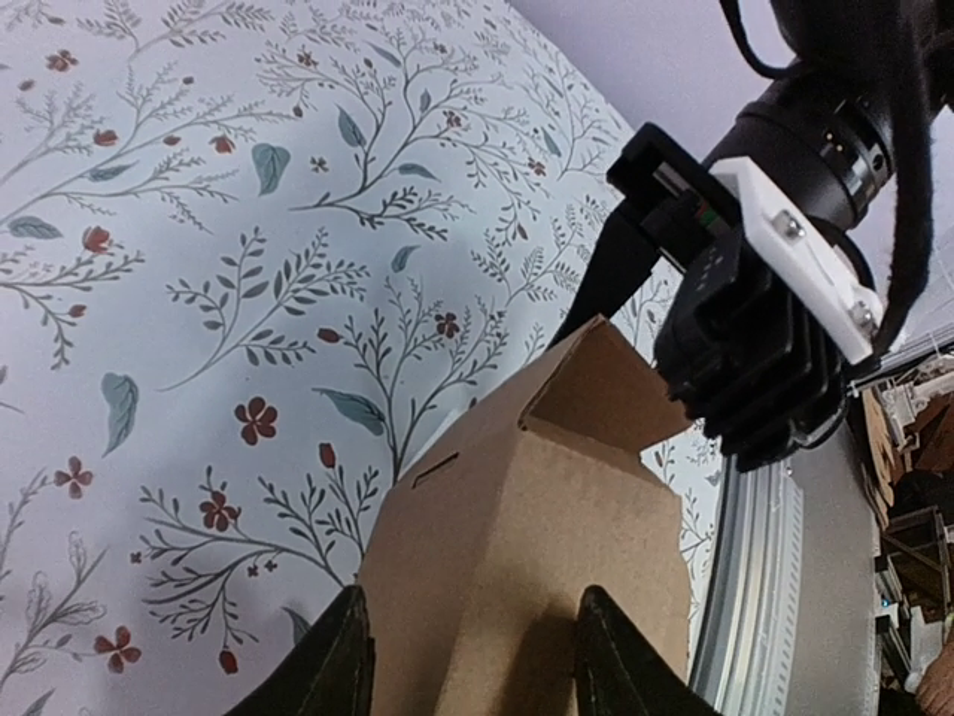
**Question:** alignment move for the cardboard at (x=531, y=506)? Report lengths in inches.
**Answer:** right: 0.5, up: 0.5

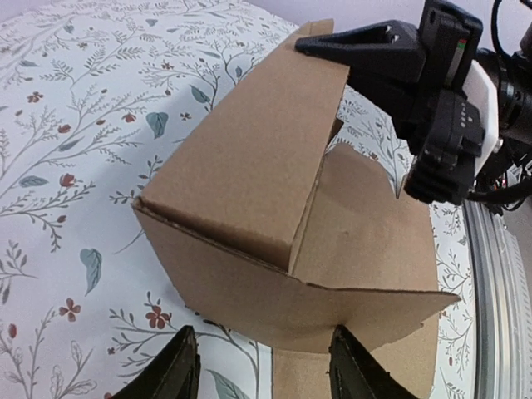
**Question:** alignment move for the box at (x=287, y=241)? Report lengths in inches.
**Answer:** right: 0.2, up: 1.8

